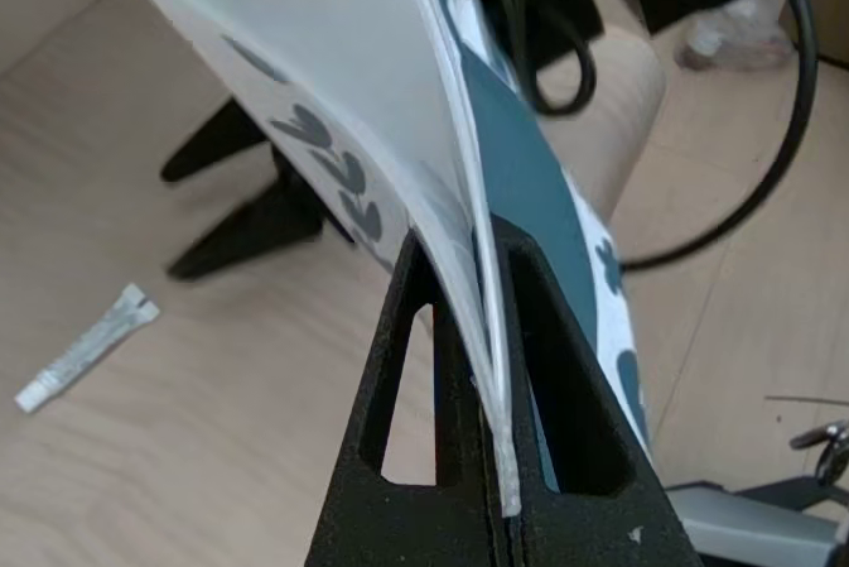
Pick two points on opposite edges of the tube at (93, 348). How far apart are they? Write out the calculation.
True size ≈ 7.5 cm
Endpoints: (26, 414), (147, 296)
Size in pixels = sqrt((147 - 26)^2 + (414 - 296)^2) = 169 px
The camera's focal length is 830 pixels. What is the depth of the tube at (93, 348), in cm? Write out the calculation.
Distance = focal length * true size / size in pixels = 830 * 7.5 / 169 = 36.8 cm
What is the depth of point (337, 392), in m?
0.371
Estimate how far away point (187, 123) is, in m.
0.473
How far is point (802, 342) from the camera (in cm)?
122.8
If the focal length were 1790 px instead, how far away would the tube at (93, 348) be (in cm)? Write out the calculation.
Distance = focal length * true size / size in pixels = 1790 * 7.5 / 169 = 79.4 cm
